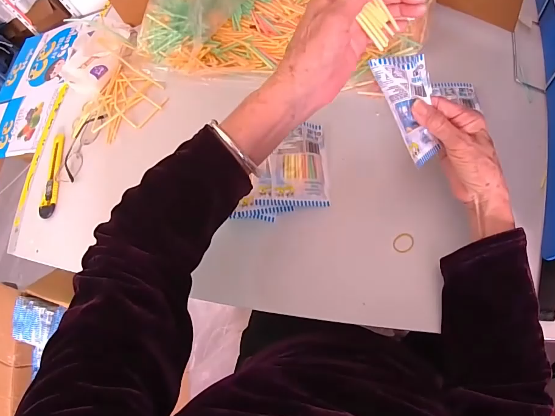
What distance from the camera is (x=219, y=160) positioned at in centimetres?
33.6

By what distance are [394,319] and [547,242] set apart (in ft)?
0.635

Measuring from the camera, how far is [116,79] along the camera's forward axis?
55.5 cm

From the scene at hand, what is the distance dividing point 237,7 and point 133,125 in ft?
0.758

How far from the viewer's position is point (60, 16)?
1691 mm

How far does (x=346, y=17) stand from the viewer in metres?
0.252

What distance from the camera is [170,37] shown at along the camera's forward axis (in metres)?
0.477

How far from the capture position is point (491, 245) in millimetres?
308

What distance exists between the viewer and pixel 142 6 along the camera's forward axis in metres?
0.501

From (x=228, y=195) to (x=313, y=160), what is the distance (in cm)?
13.2

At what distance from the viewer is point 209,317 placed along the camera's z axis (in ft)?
3.561

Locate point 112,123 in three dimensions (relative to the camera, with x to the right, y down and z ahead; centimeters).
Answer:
(-25.9, -13.4, 53.7)

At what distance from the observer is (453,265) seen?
0.332 meters

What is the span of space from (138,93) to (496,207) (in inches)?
20.22

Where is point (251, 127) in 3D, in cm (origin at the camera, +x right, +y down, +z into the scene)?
(-2.1, -6.4, 29.0)

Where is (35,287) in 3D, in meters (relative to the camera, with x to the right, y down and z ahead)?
(-0.519, 0.161, 0.663)
